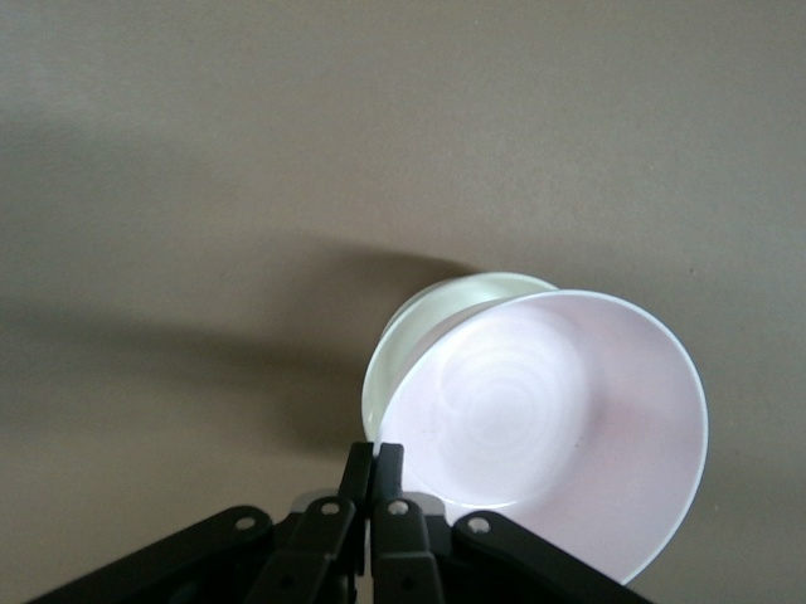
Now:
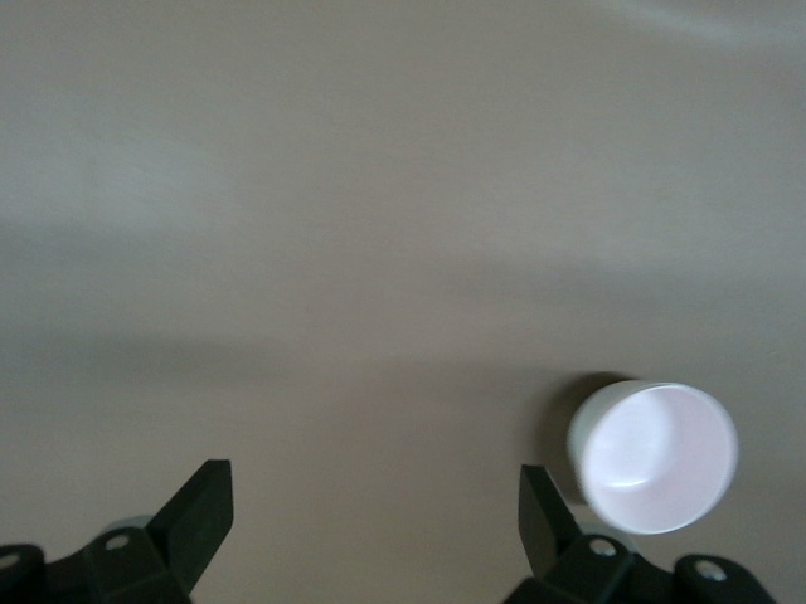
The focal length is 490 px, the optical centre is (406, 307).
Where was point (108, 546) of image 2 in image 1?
on the gripper
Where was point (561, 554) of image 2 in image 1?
on the gripper
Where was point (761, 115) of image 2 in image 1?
out of view
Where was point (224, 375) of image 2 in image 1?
out of view
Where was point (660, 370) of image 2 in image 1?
[531, 273]
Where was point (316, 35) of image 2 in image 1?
out of view
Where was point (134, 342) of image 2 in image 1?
out of view
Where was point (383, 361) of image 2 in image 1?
[47, 177]
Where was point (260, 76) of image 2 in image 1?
out of view
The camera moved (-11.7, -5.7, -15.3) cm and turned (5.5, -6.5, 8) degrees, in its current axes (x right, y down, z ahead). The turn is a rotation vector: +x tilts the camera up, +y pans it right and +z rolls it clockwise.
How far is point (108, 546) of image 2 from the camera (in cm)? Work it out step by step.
Match in image 1: it moves with the camera, so can't triangulate
Depth by eye: about 10.2 cm
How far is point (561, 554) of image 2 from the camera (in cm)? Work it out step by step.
Match in image 1: it moves with the camera, so can't triangulate
Depth by eye: about 10.7 cm
